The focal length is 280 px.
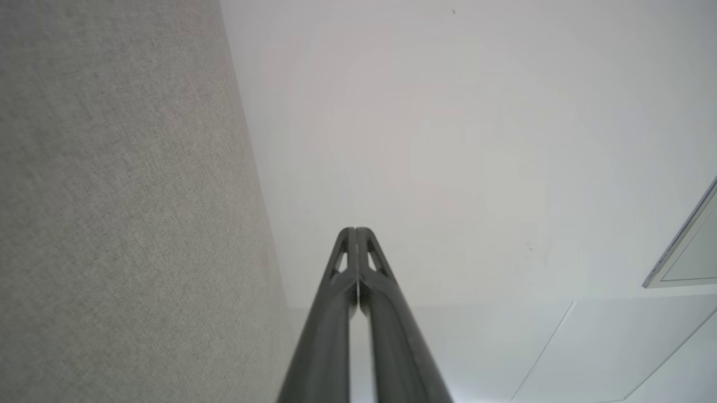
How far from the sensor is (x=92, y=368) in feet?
0.494

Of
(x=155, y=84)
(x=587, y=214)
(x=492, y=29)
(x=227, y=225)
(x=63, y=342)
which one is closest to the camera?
(x=63, y=342)

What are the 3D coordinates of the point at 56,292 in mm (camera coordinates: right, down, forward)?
(-150, 51, 133)

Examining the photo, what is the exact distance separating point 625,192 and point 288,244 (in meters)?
0.771

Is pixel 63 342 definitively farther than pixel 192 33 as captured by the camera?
No

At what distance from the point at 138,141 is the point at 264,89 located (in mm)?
378

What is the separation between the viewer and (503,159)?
551 millimetres

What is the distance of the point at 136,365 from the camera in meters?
0.180

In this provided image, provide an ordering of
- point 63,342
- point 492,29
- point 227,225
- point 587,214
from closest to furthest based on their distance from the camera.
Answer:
point 63,342
point 227,225
point 492,29
point 587,214

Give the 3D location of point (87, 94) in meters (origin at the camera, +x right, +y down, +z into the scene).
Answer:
(-0.151, -0.055, 0.152)

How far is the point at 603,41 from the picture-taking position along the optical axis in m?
0.416

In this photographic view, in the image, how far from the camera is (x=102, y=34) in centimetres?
16.2

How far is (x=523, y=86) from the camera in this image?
47.2cm

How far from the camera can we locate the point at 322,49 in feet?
1.591

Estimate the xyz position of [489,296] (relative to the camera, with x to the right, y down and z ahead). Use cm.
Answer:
(37.6, 29.4, 76.8)

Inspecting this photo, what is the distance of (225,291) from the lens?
0.964 feet

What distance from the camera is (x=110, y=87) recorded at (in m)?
0.168

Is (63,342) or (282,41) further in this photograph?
(282,41)

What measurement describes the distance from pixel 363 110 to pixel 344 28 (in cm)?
14.1

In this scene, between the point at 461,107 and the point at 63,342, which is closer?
the point at 63,342

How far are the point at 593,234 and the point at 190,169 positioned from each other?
0.803m

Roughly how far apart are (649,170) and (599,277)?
0.325 meters

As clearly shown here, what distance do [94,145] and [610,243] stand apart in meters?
0.908
